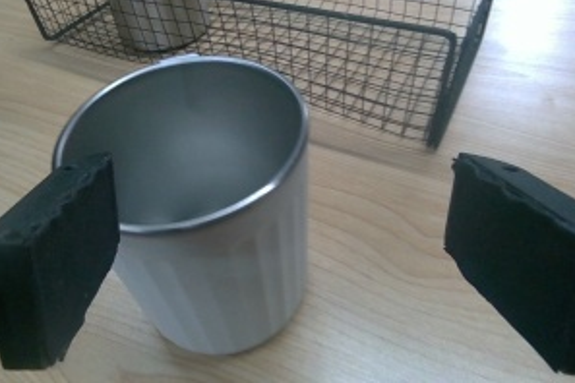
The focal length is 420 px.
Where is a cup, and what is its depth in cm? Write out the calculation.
Location: (198, 122)
Edges: (143, 70), (287, 322)
Apparent size = sqrt((287 - 143)^2 + (322 - 70)^2) = 290 px
Actual size ≈ 12.3 cm
Distance from the camera = focal length * actual size / apparent size = 420 * 12.3 / 290 = 17.8 cm
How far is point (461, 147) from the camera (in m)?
0.256
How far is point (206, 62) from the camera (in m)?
0.174
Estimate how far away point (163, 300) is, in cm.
14.4
